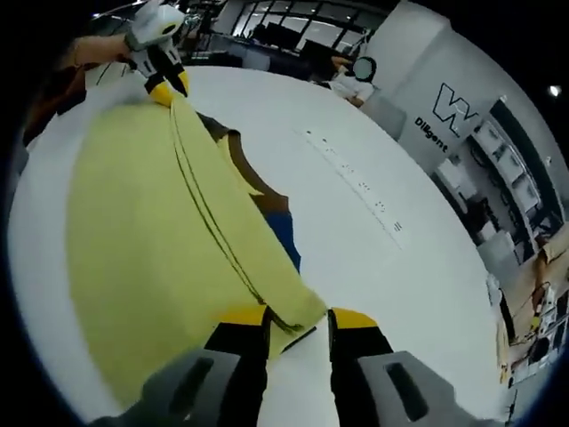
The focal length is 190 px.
In this picture, how far from the camera is the surface at (394, 213)? (in centimetres)
=> 28.3
From the camera's point of view, is the surface at (219, 73) more than 75 centimetres away? Write 1 for yes and 0 for no.
=> 0
Which has more distance from the camera: the surface at (447, 294) or the surface at (260, 76)?
=> surface at (260, 76)
How far apart, point to point, are the white power strip near (356, 182) and the surface at (447, 294)? (in centimetres)
=> 26.4
How far does the surface at (219, 73) sit from the surface at (260, 76)? (in centimetres)
=> 15.6
Which is closest to the camera between the white power strip near (356, 182) and the surface at (223, 213)?
=> surface at (223, 213)
